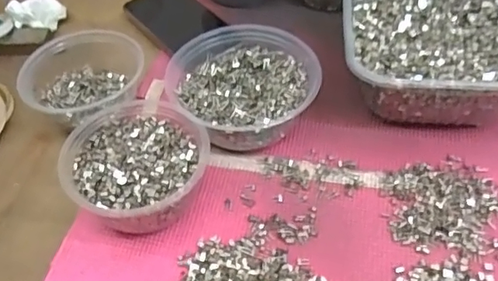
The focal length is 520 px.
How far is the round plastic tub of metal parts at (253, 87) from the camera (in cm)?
49.8
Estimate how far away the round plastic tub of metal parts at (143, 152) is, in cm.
44.2
